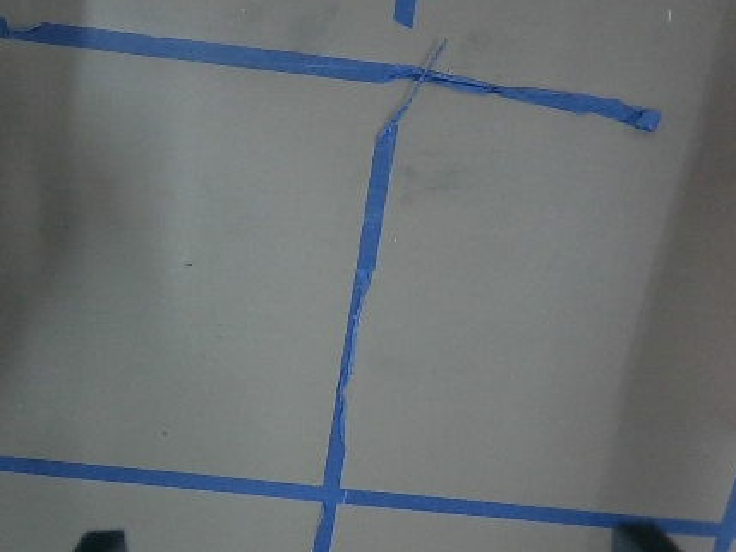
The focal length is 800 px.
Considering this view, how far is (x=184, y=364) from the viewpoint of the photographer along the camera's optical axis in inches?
16.93

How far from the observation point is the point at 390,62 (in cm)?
39.1

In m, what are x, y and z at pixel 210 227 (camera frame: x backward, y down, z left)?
(-0.408, -0.025, 0.082)

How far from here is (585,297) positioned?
44.0 centimetres

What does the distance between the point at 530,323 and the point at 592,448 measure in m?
0.088

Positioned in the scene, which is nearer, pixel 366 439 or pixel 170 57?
pixel 170 57

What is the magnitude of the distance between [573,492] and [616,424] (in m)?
0.049

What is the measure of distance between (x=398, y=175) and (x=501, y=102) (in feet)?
0.205

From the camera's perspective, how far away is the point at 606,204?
1.393ft

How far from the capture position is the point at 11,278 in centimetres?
40.6

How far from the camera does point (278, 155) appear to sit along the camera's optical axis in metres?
0.399

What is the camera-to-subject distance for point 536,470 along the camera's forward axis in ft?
1.545

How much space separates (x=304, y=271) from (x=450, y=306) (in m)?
0.081

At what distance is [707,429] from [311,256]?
0.819ft

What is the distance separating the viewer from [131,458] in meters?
0.445

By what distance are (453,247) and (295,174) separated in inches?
3.61

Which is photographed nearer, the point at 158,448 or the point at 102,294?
the point at 102,294

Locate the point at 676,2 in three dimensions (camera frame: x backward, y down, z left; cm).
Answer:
(-39.5, -13.3, -14.9)

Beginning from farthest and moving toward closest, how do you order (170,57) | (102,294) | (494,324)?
(494,324)
(102,294)
(170,57)

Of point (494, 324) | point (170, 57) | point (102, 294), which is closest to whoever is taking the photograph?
point (170, 57)

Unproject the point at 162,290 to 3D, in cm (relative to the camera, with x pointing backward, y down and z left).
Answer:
(-41.6, 0.8, 10.9)

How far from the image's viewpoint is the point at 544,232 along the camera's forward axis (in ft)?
1.398

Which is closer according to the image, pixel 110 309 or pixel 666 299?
pixel 110 309
